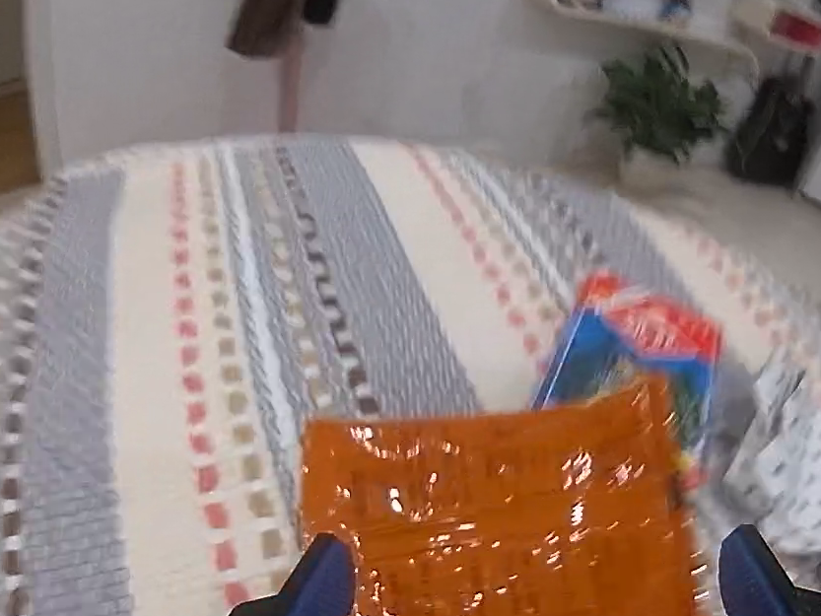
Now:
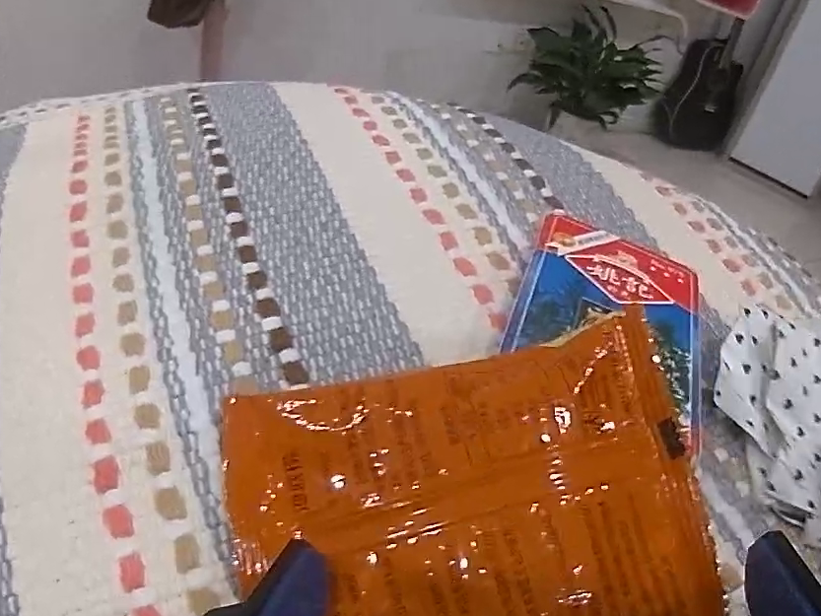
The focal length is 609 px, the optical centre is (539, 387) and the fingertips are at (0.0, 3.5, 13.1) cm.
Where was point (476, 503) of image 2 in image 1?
[504, 527]
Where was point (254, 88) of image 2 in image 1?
[334, 146]
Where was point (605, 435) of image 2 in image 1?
[619, 482]
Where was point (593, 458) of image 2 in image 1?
[607, 501]
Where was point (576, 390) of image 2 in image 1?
[598, 444]
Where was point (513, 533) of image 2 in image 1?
[530, 554]
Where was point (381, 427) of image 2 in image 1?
[434, 457]
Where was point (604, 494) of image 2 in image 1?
[611, 530]
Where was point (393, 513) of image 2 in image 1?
[436, 527]
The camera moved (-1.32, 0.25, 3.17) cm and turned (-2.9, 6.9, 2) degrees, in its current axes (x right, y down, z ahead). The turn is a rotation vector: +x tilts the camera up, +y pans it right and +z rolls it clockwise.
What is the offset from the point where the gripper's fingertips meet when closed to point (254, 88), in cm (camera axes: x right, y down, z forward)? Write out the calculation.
Same point in image 1: (334, 146)
Lens distortion: too large to triangulate
Depth ≈ 23.7 cm
Right of the camera ≈ -13.3 cm
Down from the camera ≈ -14.0 cm
Offset = (right, down, depth) - fingertips = (-13.3, -14.0, 23.7) - (0.0, 3.5, 13.1) = (-13.3, -17.5, 10.6) cm
Between the fingers? no
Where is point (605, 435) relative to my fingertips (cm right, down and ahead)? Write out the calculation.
Same point in image 1: (619, 482)
Lens distortion: small
Without the rotation = (619, 482) rotated by (2.9, -6.9, -2) degrees = (548, 448)
Disparity in x = 548 - 605 = -57 px
Pixels from centre = 548 - 539 = 9 px
Depth = (focal length · move right - pixels from centre · move ahead) / disparity = (609 · (-1.32) - 9 · 3.17) / (-57) = (-803.88 - 28.53) / (-57) = -832.41 / (-57) = 14.6 cm
Right of the camera = (x - centre x) · depth / focal length = (605 - 539) · 14.6 / 609 = 1.6 cm
Down from the camera = (y - centre y) · depth / focal length = (435 - 387) · 14.6 / 609 = 1.2 cm
Offset = (right, down, depth) - fingertips = (1.6, 1.2, 14.6) - (0.0, 3.5, 13.1) = (1.6, -2.3, 1.5) cm
Between the fingers? no
